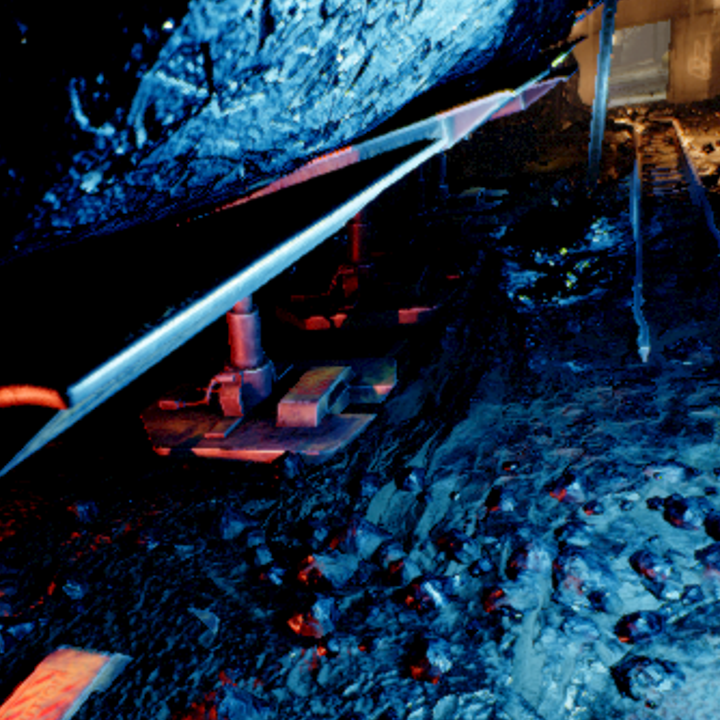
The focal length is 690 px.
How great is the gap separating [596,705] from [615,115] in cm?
2293

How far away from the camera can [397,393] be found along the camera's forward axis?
19.5 feet

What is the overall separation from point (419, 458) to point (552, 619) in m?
1.76

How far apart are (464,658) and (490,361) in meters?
3.66

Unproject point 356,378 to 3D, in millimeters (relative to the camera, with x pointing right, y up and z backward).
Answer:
(-32, -198, -6008)

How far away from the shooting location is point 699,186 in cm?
1062

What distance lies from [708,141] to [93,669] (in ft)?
53.8

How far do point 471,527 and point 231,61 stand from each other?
3.57 meters

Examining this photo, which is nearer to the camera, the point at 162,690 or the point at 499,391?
the point at 162,690

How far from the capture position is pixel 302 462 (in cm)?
488

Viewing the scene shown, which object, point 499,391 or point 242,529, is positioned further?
point 499,391

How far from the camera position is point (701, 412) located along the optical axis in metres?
4.95

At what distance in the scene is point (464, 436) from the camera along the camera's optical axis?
5054 mm

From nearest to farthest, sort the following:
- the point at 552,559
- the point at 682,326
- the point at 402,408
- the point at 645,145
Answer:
the point at 552,559 → the point at 402,408 → the point at 682,326 → the point at 645,145

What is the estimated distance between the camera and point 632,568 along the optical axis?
3.54 metres

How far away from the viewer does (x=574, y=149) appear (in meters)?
17.8

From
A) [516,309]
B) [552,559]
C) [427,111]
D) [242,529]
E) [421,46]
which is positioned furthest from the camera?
[516,309]

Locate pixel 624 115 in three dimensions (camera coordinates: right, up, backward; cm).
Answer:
(796, 716, -2247)

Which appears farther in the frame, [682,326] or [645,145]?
[645,145]

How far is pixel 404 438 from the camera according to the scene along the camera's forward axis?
16.8ft

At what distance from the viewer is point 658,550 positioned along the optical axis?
3.66 m

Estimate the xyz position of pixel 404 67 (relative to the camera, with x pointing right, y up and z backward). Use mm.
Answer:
(82, 542, -1417)

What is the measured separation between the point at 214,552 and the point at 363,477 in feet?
3.59
